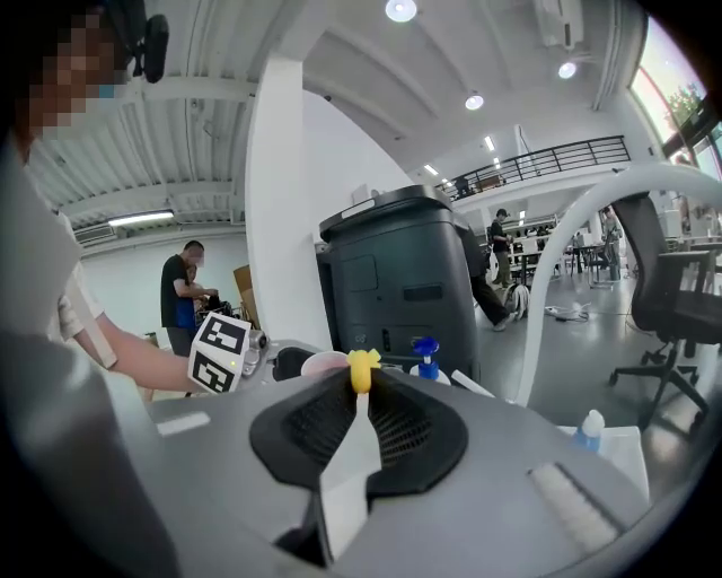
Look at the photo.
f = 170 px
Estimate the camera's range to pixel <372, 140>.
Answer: 2.370 m.
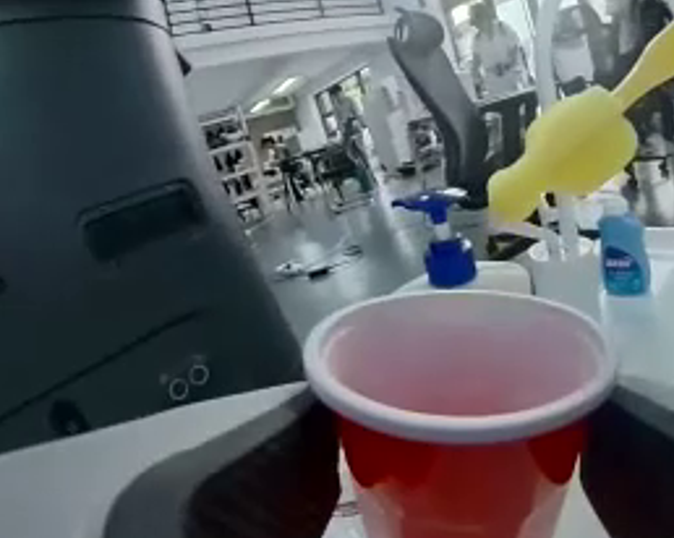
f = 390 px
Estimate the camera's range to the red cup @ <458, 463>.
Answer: 0.080 m.
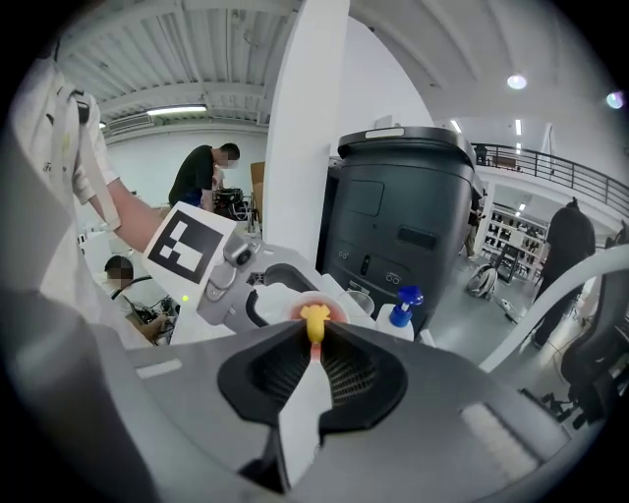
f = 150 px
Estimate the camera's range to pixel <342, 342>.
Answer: 0.078 m.
